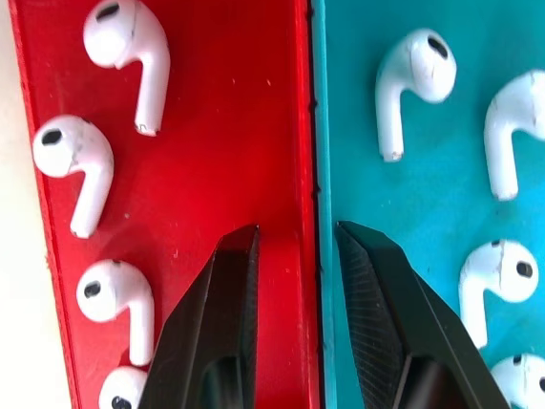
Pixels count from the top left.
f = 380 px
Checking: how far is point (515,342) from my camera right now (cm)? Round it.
About 11cm.

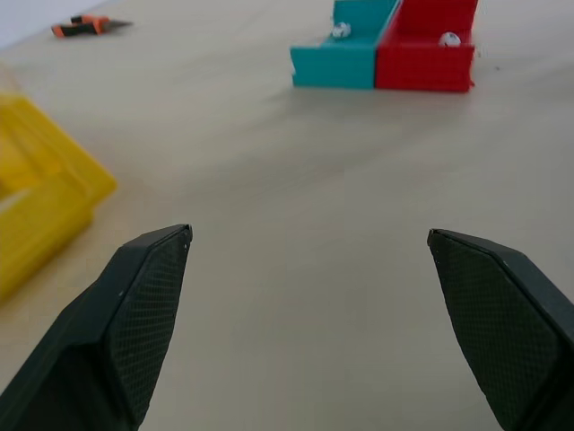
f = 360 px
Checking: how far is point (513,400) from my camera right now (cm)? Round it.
About 7cm.

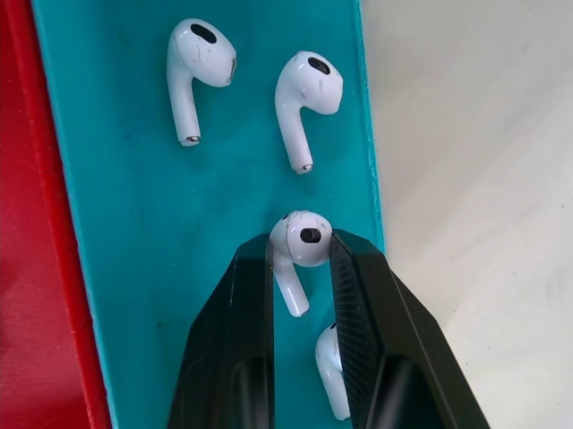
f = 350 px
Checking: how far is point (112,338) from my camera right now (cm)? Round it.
About 9cm.

